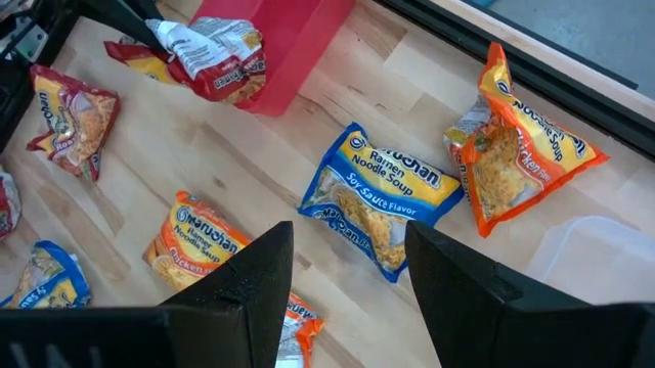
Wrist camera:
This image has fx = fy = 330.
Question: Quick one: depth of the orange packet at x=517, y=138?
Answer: 10.0 inches

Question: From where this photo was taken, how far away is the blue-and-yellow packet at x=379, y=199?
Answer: 12.2 inches

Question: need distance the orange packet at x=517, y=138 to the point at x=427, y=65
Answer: 5.2 inches

